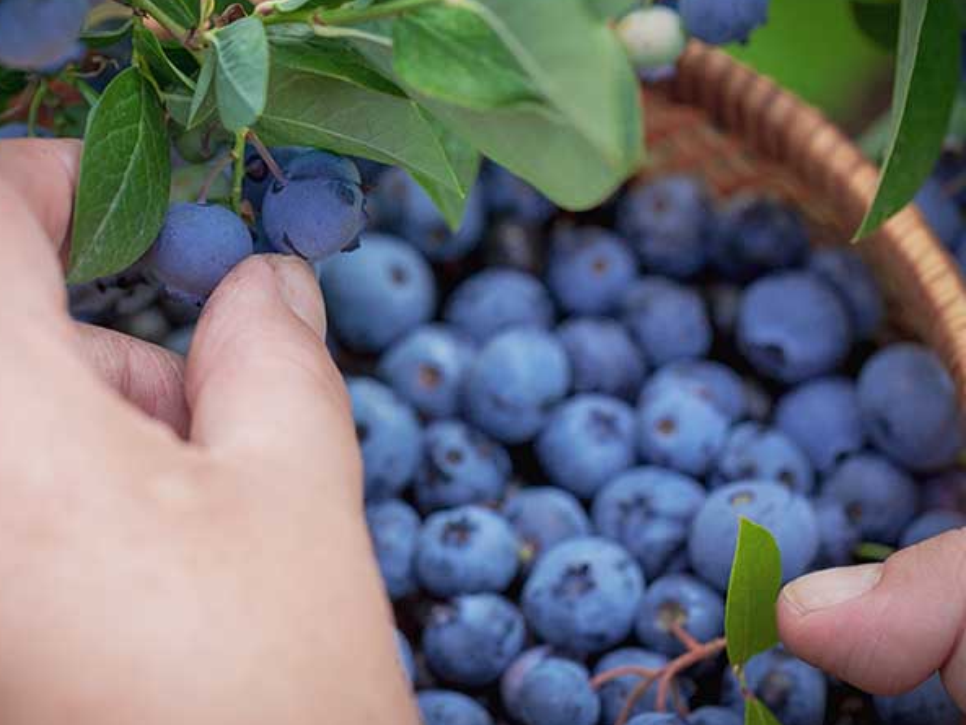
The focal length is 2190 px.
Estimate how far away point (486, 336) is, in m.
0.334
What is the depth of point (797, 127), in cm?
31.8
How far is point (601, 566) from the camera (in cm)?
29.4
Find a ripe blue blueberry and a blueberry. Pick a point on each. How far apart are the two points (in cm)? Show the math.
Ripe blue blueberry: pixel (583, 595), depth ≈ 29.2 cm
Blueberry: pixel (763, 514), depth ≈ 28.7 cm
Difference in the image plane ≈ 2.6 cm
Depth difference = 29.2 − 28.7 = 0.5 cm
Total distance = √(difference in the image plane² + depth difference²) = √(2.6² + 0.5²) = 2.6 cm
